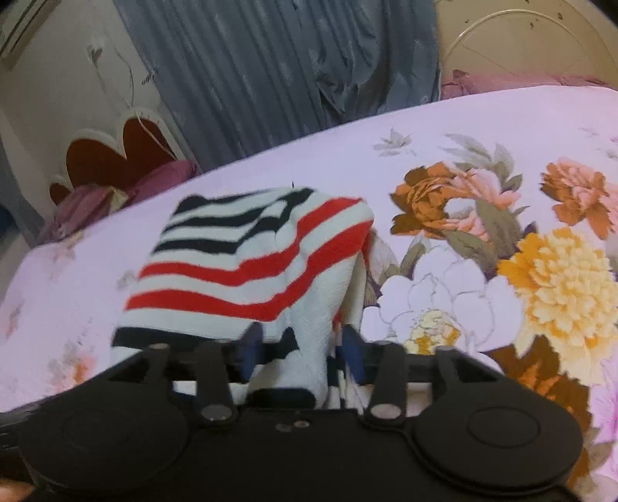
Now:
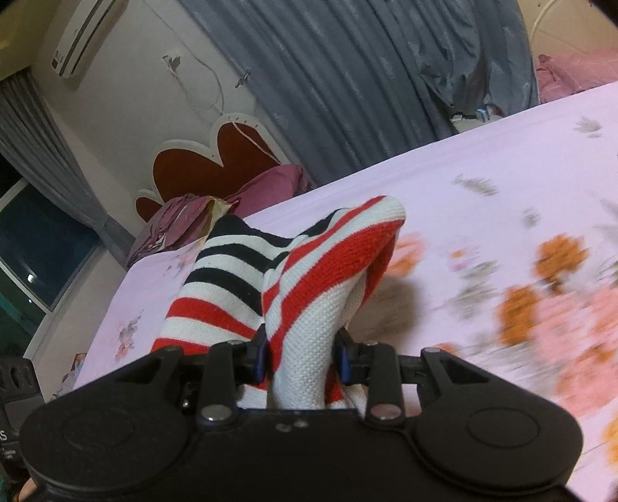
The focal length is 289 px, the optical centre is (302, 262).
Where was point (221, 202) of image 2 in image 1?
[120, 194]
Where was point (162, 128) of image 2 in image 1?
[77, 116]
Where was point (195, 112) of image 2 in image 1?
[107, 104]
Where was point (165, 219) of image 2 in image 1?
[69, 208]
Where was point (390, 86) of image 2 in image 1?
[285, 91]
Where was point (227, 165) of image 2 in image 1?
[129, 157]
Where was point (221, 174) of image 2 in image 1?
[123, 166]
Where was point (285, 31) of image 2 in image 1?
[195, 32]
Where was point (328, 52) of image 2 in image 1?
[230, 55]
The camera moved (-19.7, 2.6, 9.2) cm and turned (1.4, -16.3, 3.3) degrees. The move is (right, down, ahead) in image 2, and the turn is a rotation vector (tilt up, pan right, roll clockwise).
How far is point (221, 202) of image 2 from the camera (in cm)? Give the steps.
Same point in image 1: (120, 194)
Lens distortion: too large to triangulate
Depth: about 164.1 cm
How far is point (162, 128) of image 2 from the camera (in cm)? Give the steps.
Same point in image 1: (77, 116)
Lens distortion: too large to triangulate
Depth: about 161.6 cm
